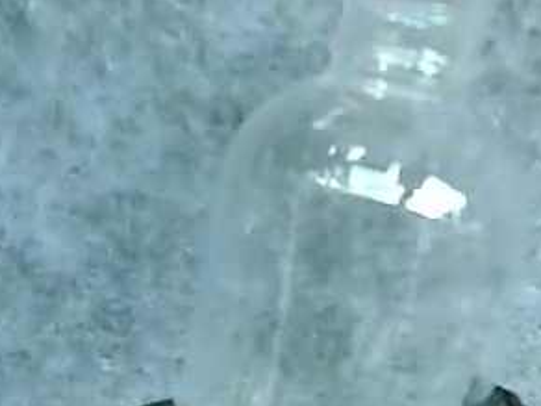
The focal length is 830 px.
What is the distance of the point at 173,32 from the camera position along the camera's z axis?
13.0 cm

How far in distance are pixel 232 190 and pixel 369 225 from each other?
22mm

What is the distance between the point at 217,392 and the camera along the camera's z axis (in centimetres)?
13.3

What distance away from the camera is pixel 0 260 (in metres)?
0.14

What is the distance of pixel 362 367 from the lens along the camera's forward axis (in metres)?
0.13

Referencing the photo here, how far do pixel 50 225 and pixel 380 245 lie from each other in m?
0.05

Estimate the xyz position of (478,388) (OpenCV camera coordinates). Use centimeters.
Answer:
(3.4, 3.0, 13.3)

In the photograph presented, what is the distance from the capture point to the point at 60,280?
0.450 ft

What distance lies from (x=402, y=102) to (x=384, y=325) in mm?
34

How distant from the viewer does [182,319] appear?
137mm

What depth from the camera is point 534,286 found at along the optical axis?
0.14 m

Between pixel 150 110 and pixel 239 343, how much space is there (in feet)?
0.13

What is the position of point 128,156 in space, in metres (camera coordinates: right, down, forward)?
(-0.022, -0.007, 0.133)

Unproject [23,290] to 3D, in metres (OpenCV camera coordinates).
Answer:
(-0.040, 0.014, 0.138)

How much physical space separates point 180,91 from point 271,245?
2.7cm

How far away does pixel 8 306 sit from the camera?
0.14 meters

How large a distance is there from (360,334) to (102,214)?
0.04m

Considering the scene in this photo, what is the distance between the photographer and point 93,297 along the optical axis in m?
0.14
